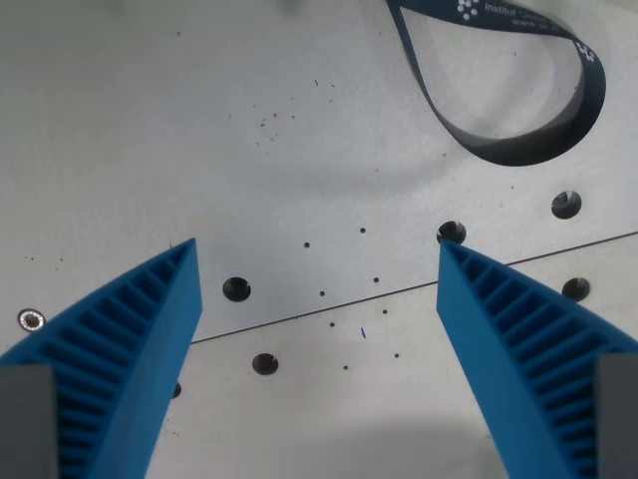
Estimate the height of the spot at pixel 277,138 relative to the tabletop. ~0 mm.
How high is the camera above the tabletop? ~338 mm.
